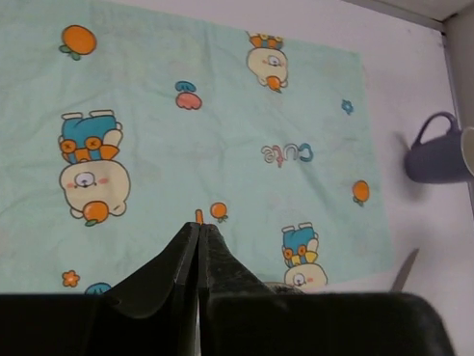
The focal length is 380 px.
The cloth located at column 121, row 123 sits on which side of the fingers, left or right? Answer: left
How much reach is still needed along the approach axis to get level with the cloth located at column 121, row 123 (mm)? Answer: roughly 235 millimetres
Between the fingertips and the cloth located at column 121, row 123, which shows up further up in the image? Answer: the cloth located at column 121, row 123
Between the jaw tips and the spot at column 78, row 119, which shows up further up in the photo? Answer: the spot at column 78, row 119
